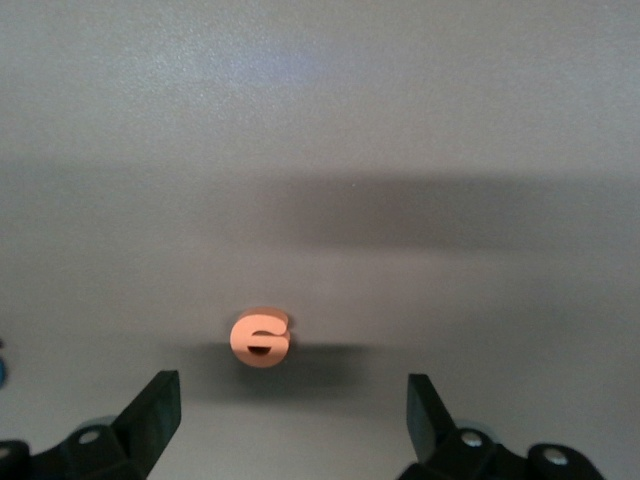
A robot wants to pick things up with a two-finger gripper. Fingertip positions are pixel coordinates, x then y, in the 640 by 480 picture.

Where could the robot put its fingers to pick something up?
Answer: [[212, 313], [312, 353]]

